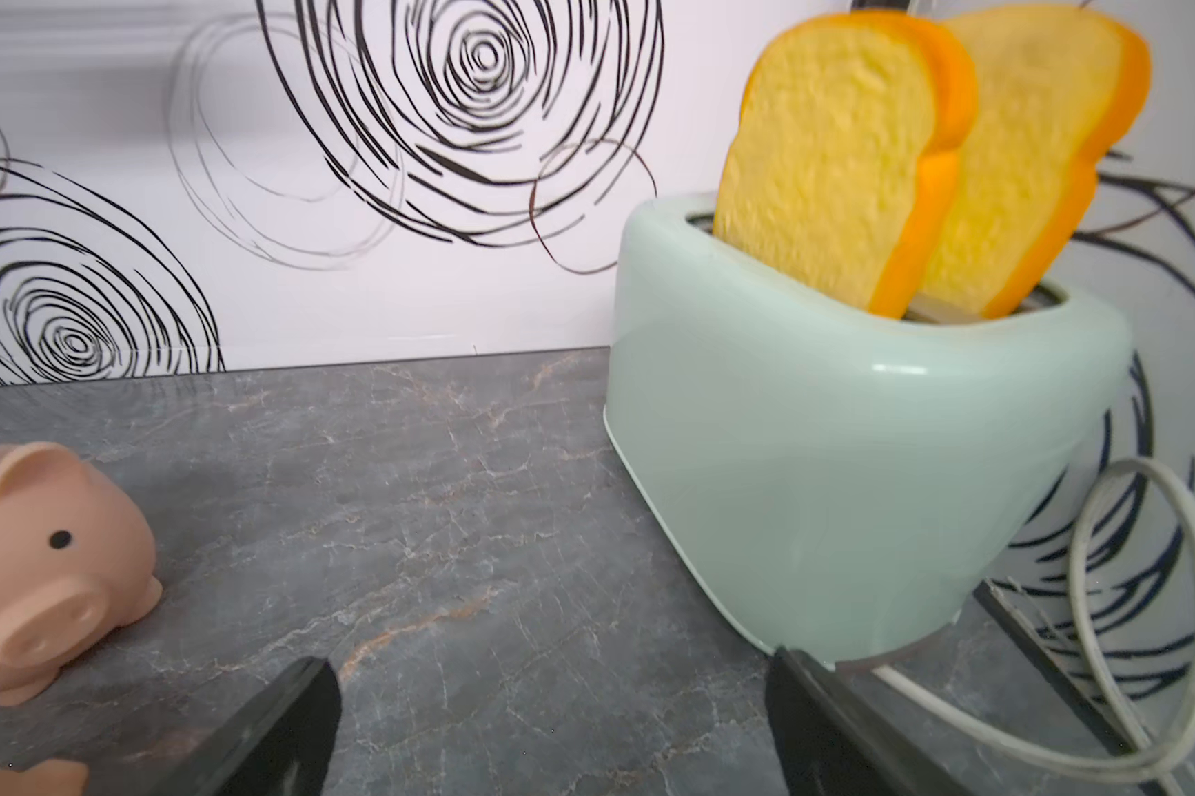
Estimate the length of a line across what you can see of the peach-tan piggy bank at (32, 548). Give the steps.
Real size ≈ 12.3 cm
Edge pixels: (32, 443), (32, 696)
Size in pixels = 696 - 443 = 253 px
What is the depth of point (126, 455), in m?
0.37
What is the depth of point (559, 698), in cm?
22.4
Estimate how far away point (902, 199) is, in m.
0.15
